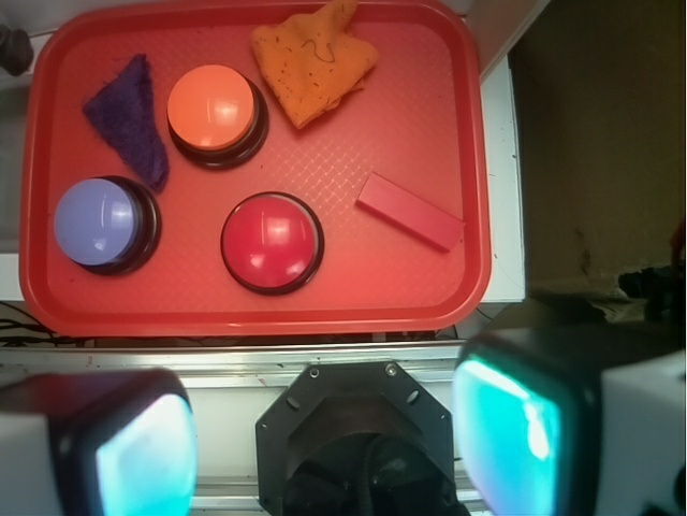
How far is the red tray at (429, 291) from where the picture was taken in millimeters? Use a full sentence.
The z-distance from the camera to the red tray at (429, 291) is 315 mm.
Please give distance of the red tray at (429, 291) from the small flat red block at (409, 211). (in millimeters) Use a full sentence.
The 3D distance between the red tray at (429, 291) and the small flat red block at (409, 211) comes to 75 mm.
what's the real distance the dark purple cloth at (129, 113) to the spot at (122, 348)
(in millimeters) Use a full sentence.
The dark purple cloth at (129, 113) and the spot at (122, 348) are 211 mm apart.
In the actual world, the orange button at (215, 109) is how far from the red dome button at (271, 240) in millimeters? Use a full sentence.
In the real scene, the orange button at (215, 109) and the red dome button at (271, 240) are separated by 118 mm, point to point.
